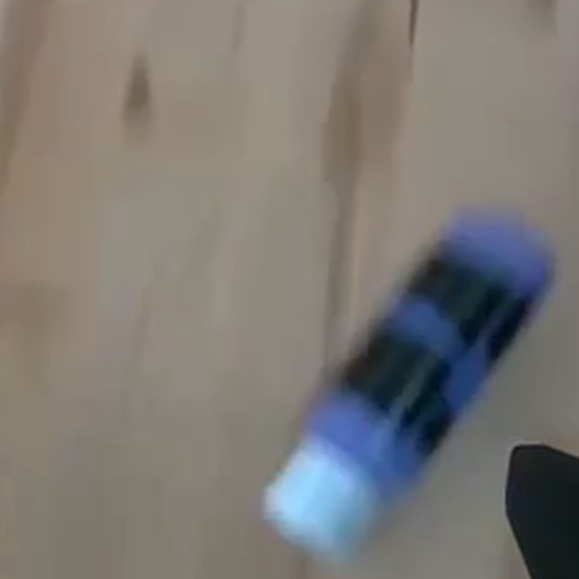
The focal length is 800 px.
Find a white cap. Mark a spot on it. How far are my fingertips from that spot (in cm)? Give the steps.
Where the fingertips would meet: pixel (252, 475), depth ≈ 11.0 cm
White cap: pixel (322, 501), depth ≈ 20.2 cm
Forward = object depth − fingertip depth = 20.2 − 11.0 = 9.2 cm
Right of the fingertips ≈ 2.6 cm
Down from the fingertips ≈ 2.3 cm
Total distance = √(forward² + right² + down²) = √(9.2² + 2.6² + 2.3²) = 9.8 cm
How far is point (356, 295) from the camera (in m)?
0.240
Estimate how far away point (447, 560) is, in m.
0.227
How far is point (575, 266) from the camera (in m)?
0.239
